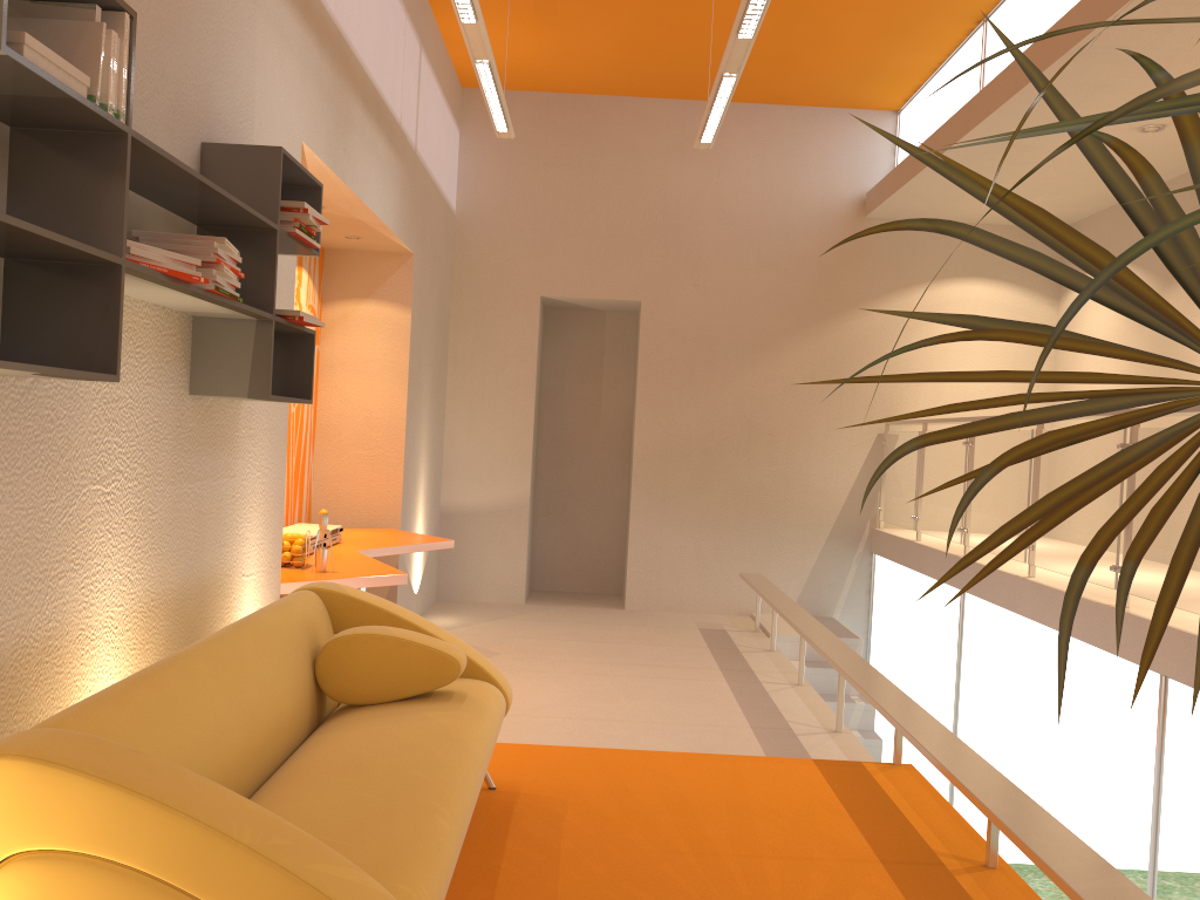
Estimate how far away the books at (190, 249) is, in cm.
280.7
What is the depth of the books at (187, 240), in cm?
280.9
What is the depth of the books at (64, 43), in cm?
207.1
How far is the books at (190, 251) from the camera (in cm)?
279.9
